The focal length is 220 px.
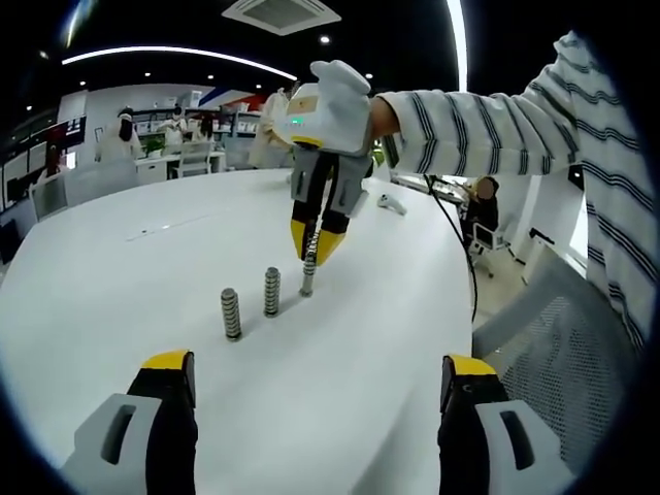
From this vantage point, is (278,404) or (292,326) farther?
(292,326)

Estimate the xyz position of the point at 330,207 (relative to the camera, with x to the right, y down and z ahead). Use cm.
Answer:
(0.6, -5.0, 21.7)

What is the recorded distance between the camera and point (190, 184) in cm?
75.3

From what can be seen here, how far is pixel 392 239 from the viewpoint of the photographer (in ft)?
1.68

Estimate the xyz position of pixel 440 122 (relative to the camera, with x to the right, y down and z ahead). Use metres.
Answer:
(0.126, -0.146, 0.179)

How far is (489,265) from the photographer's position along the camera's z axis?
106.58 inches

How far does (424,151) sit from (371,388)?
0.818ft

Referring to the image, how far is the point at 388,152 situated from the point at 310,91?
0.14 m

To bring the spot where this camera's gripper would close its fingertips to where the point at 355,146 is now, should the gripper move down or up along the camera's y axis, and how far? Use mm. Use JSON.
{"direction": "up", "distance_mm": 150}

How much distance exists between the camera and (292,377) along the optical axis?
170 millimetres

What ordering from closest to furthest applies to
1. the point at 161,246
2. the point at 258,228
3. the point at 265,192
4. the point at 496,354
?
the point at 496,354, the point at 161,246, the point at 258,228, the point at 265,192

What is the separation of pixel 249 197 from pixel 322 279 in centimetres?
47.0

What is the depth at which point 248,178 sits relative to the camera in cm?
94.5

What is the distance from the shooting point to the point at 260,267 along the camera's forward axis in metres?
0.32

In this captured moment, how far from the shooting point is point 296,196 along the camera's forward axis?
23.2 cm

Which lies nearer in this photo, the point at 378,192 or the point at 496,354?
the point at 496,354

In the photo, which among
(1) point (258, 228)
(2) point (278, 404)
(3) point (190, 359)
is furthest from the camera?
(1) point (258, 228)

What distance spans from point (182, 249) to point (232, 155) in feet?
7.32

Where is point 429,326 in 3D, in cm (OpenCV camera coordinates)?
(13.9, 9.2, 25.4)

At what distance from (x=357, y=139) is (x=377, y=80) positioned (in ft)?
17.40

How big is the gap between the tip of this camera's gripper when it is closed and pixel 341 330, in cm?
12.1

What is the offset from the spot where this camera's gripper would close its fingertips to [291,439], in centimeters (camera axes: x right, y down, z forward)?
(-2.8, 7.6, 0.2)

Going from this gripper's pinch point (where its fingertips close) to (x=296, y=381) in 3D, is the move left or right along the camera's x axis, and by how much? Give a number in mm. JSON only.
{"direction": "left", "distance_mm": 28}

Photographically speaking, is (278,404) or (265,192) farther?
(265,192)

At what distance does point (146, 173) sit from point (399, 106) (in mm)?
2979

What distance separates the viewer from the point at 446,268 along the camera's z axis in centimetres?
42.3

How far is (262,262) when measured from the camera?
0.33 m
